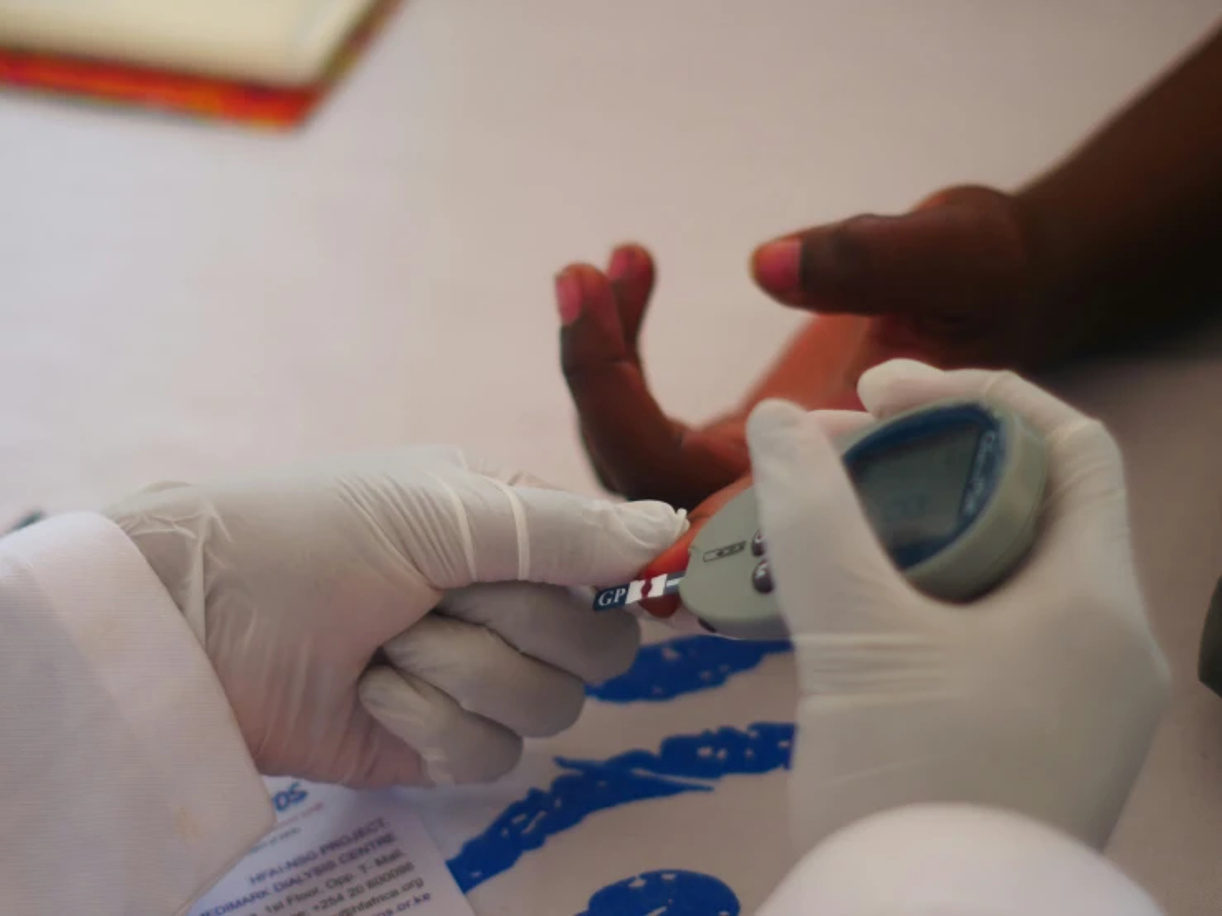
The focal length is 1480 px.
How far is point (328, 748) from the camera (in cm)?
37.9
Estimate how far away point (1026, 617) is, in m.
0.275
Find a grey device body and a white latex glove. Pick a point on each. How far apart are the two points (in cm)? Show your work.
Grey device body: pixel (935, 576), depth ≈ 28.5 cm
White latex glove: pixel (396, 607), depth ≈ 36.7 cm
Offset in the image plane ≈ 11.7 cm
Depth offset = 36.7 − 28.5 = 8.2 cm
Distance = √(offset in the image plane² + depth offset²) = √(11.7² + 8.2²) = 14.3 cm
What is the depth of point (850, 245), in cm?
40.9
